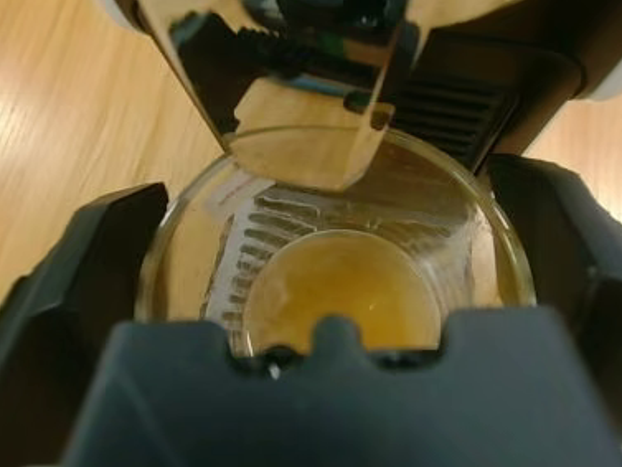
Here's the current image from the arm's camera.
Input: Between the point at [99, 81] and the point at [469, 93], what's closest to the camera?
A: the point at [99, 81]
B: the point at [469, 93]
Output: B: the point at [469, 93]
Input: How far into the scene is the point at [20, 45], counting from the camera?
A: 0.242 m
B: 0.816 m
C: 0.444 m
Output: A: 0.242 m
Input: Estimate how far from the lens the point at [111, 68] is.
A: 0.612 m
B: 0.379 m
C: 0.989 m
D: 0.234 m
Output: D: 0.234 m
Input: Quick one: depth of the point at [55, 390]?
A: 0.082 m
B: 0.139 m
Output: A: 0.082 m
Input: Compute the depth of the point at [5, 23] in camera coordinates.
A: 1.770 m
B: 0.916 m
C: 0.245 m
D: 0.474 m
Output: C: 0.245 m
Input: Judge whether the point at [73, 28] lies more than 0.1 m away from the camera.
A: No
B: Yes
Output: B: Yes
